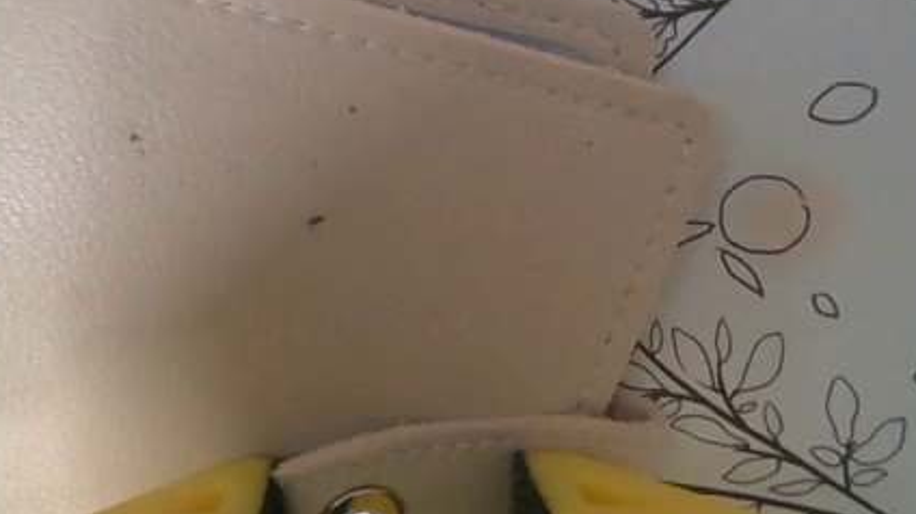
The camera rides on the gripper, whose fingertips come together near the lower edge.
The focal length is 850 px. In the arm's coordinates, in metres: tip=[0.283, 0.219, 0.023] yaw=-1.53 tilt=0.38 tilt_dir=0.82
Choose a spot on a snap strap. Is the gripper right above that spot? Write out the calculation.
Snap strap: at (409, 508)
Going straight down, the gripper lands at: (403, 493)
Offset right in the image ≈ 0.002 m
Offset up in the image ≈ 0.001 m
Image right, in the arm's axes = (cos(yaw), sin(yaw)) = (cos(-1.53), sin(-1.53)) = (0.041, -0.999)
Image up, in the arm's axes = (-sin(yaw), cos(yaw)) = (0.999, 0.041)
Move = offset right × image right + offset up × image up = 0.002 × (0.041, -0.999) + 0.001 × (0.999, 0.041) = (0.001, -0.002) m
New position = tip + move = (0.283, 0.219) + (0.001, -0.002) = (0.284, 0.217) m
Length of the move = √(0.001² + (-0.002)²) = 0.002 m
Lined up (within 0.02 m)? 0.002 < 0.02, so yes
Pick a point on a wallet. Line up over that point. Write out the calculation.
Wallet: at (234, 195)
Going straight down, the gripper lands at: (403, 493)
Offset right in the image ≈ -0.014 m
Offset up in the image ≈ 0.036 m
Image right, in the arm's axes = (cos(yaw), sin(yaw)) = (cos(-1.53), sin(-1.53)) = (0.041, -0.999)
Image up, in the arm's axes = (-sin(yaw), cos(yaw)) = (0.999, 0.041)
Move = offset right × image right + offset up × image up = -0.014 × (0.041, -0.999) + 0.036 × (0.999, 0.041) = (0.035, 0.015) m
New position = tip + move = (0.283, 0.219) + (0.035, 0.015) = (0.318, 0.234) m
Length of the move = √(0.035² + 0.015²) = 0.038 m
Lined up before the move (within 0.02 m)? 0.038 ≥ 0.02, so no
